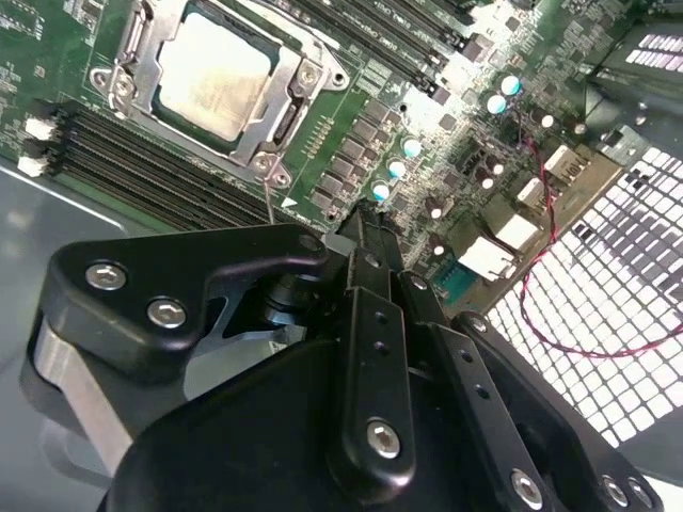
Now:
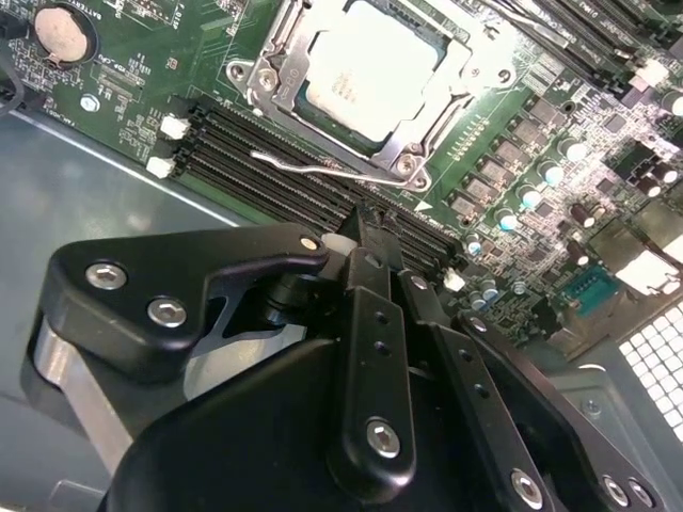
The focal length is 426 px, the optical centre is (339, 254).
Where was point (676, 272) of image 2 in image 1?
[512, 258]
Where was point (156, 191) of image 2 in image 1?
[36, 191]
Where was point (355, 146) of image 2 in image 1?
[213, 146]
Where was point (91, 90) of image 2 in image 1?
out of view
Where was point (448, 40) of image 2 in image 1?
[278, 47]
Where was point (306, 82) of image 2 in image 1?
[159, 87]
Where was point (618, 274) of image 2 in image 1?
[461, 261]
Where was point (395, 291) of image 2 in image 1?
on the gripper
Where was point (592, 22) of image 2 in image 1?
[404, 32]
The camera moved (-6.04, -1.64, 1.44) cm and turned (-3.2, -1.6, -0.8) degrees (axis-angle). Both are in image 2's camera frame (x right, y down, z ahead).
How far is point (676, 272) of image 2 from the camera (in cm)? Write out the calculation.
Same point in image 1: (512, 258)
Lens distortion: small
With the camera's turn undone = (512, 258) rotated by (3.2, 1.6, 0.8) degrees = (526, 237)
Parallax in x = 526 − 676 = -150 px
Pixels from centre = 526 − 339 = 187 px
Depth = (focal length × move right − pixels from centre × move ahead) ÷ parallax = (426 × (-6.04) − 187 × 1.44) ÷ (-150) = (-2573.04 − 269.28) ÷ (-150) = -2842.32 ÷ (-150) = 18.9 cm
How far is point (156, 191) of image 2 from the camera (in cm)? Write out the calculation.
Same point in image 1: (36, 191)
Lens distortion: small
With the camera's turn undone = (36, 191) rotated by (3.2, 1.6, 0.8) degrees = (52, 164)
Parallax in x = 52 − 156 = -104 px
Pixels from centre = 52 − 339 = -287 px
Depth = (focal length × move right − pixels from centre × move ahead) ÷ parallax = (426 × (-6.04) − (-287) × 1.44) ÷ (-104) = (-2573.04 − (-413.28)) ÷ (-104) = -2159.76 ÷ (-104) = 20.8 cm
